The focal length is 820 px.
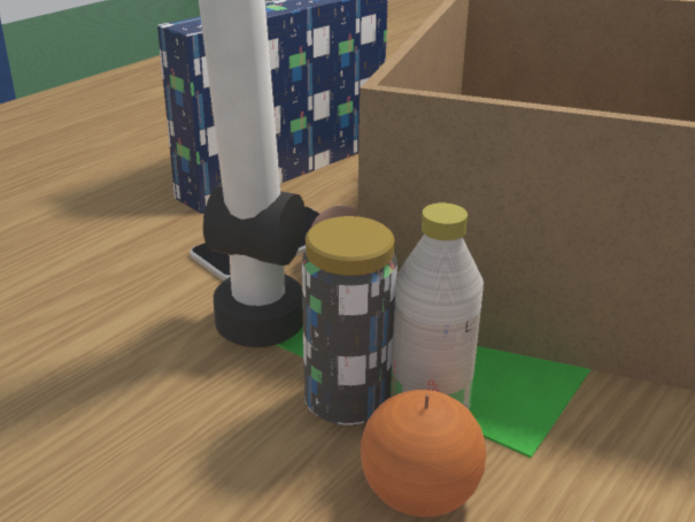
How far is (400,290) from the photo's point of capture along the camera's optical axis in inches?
22.55

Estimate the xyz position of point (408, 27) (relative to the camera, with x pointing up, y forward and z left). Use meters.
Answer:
(0.464, 1.622, -0.121)

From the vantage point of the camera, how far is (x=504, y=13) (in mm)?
955

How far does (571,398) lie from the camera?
66.5 centimetres

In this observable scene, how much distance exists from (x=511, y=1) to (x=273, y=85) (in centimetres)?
29.1

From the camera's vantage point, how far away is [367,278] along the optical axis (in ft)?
1.843

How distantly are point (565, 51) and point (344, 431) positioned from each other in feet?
1.830

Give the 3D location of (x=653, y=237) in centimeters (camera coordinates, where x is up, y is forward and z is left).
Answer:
(1.8, 62.1, -22.8)

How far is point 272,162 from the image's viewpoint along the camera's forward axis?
643 mm

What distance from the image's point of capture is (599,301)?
2.170ft

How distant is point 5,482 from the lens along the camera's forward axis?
57.8 centimetres

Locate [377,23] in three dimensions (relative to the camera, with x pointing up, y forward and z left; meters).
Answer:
(0.294, 1.012, -0.037)

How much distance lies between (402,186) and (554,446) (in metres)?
0.231

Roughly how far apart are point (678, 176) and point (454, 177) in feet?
0.532

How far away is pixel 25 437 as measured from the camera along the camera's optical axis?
2.024 feet

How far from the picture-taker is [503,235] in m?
0.659
